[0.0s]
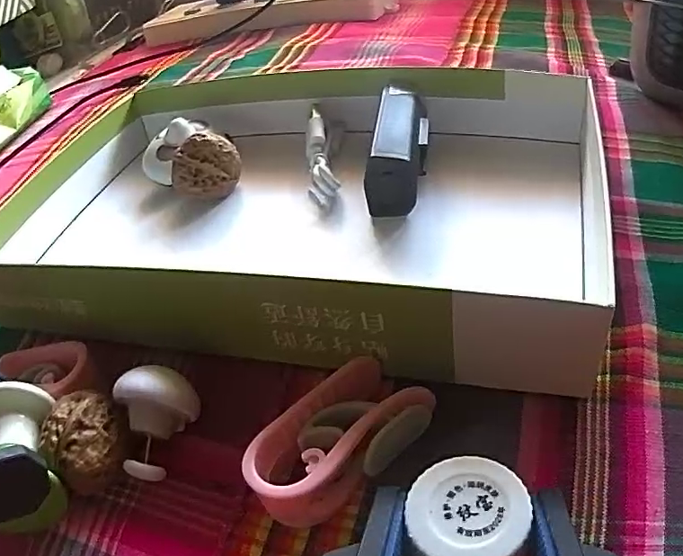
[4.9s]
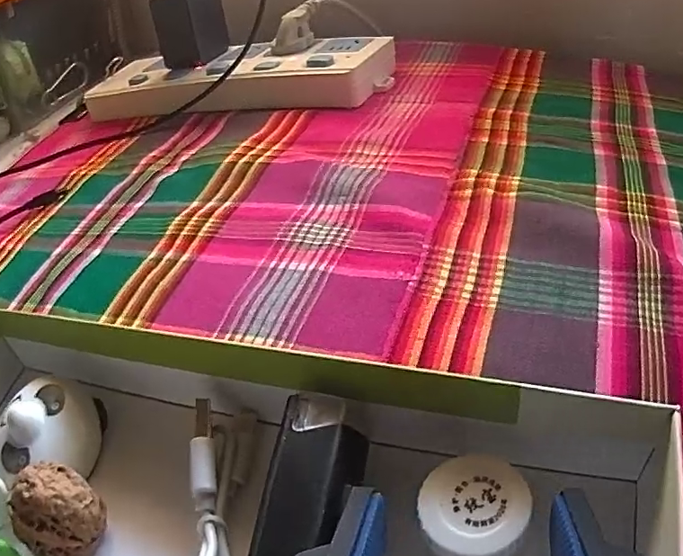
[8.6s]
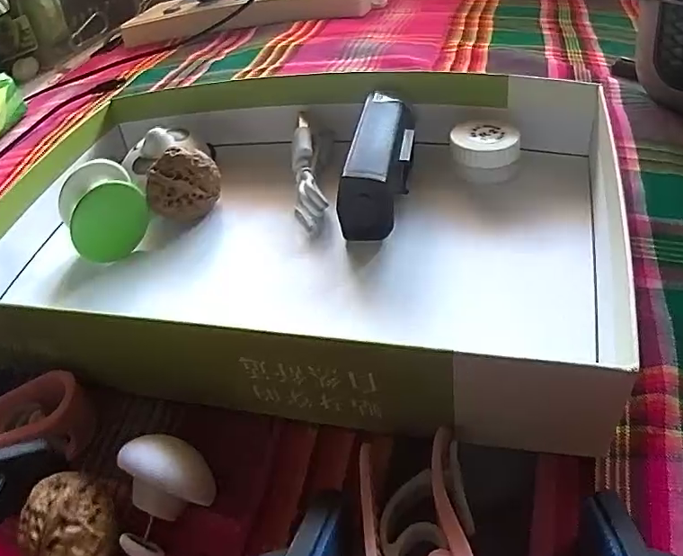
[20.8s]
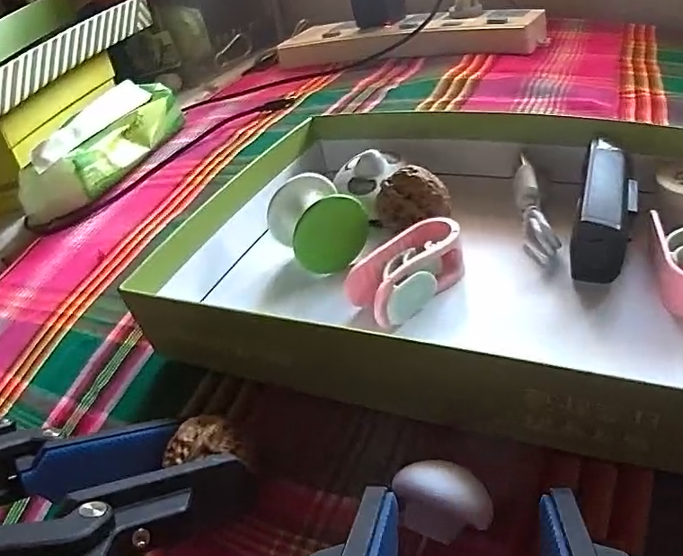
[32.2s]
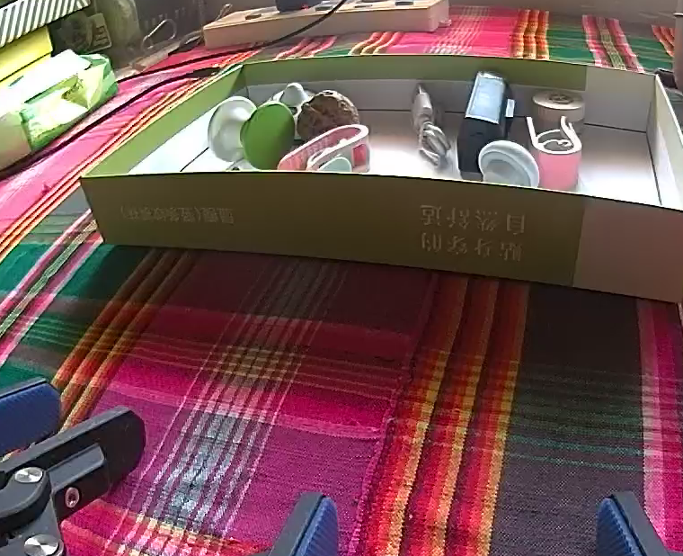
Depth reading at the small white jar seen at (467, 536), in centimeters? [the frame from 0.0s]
9.9 cm
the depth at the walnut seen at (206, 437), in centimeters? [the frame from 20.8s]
15.1 cm
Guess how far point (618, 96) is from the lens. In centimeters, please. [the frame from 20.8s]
31.3 cm
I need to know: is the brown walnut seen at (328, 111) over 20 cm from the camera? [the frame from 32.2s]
Yes
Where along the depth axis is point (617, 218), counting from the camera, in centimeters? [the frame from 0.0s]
19.3 cm
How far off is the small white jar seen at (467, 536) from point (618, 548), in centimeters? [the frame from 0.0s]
4.0 cm
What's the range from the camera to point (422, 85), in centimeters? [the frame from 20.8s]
39.1 cm
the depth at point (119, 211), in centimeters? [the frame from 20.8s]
36.5 cm
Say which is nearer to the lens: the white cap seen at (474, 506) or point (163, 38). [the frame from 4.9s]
The white cap seen at (474, 506)
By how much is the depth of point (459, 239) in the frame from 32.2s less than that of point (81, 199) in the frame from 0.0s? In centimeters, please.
8.8 cm
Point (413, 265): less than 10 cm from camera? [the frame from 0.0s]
No
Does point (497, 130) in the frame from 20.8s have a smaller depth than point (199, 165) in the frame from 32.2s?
Yes
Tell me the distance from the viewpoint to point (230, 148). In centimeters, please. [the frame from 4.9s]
31.8 cm
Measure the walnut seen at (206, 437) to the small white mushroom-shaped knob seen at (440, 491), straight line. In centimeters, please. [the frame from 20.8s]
7.0 cm
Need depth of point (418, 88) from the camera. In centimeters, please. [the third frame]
21.9 cm
